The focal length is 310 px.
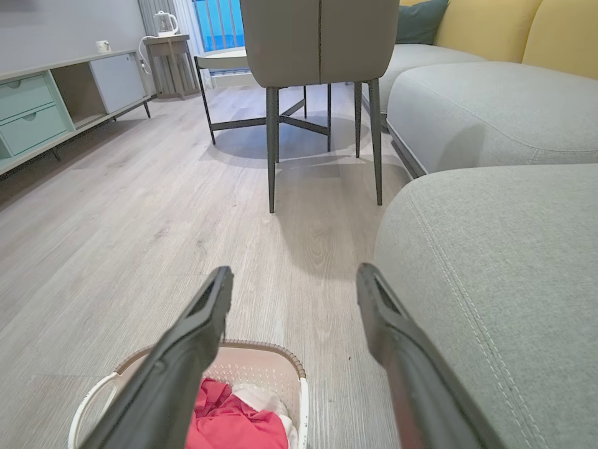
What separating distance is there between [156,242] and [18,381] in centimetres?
49.3

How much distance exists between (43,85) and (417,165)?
1830mm

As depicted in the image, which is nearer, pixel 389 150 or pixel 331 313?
pixel 331 313

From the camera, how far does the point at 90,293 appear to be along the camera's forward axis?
0.831 m

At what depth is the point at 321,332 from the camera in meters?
0.666

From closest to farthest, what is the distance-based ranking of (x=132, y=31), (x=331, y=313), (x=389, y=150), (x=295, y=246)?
(x=331, y=313) < (x=295, y=246) < (x=389, y=150) < (x=132, y=31)

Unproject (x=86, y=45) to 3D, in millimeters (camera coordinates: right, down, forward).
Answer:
(-1637, -1380, 2251)

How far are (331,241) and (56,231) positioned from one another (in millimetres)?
1037

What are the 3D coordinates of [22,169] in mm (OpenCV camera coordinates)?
(-1686, -336, 1776)

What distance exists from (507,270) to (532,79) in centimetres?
93.9

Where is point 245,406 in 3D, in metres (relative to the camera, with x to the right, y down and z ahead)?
(-0.086, 0.292, 0.489)

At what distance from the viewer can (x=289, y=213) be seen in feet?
3.558

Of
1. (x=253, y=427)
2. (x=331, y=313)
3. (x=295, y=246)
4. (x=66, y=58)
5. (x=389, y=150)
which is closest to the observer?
(x=253, y=427)

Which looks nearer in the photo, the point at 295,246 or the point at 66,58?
the point at 295,246

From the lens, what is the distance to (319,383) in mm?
572

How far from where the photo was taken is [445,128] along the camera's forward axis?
35.35 inches

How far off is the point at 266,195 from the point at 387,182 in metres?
0.478

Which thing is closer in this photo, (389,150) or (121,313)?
(121,313)

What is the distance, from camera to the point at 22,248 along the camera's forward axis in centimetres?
105.1

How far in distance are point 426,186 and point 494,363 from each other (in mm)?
281

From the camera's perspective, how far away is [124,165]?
5.380ft

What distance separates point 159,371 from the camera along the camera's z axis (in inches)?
2.75

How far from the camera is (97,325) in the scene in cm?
72.9
